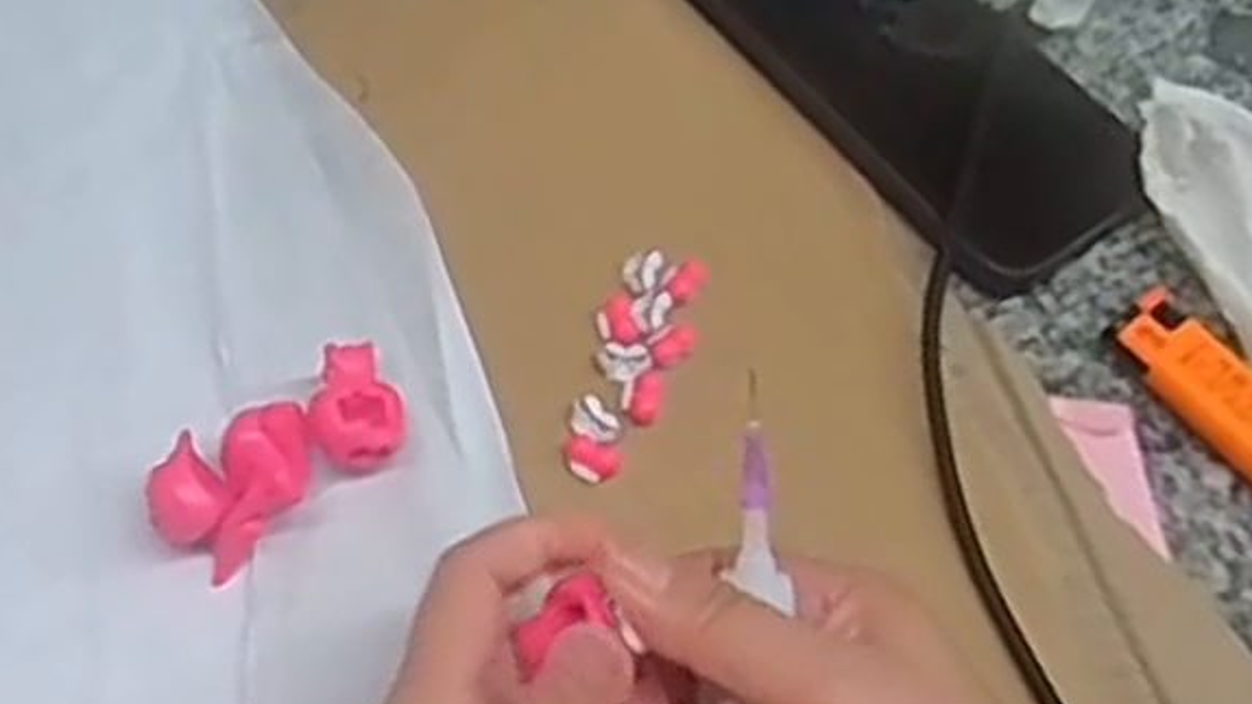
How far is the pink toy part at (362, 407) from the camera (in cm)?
42.7
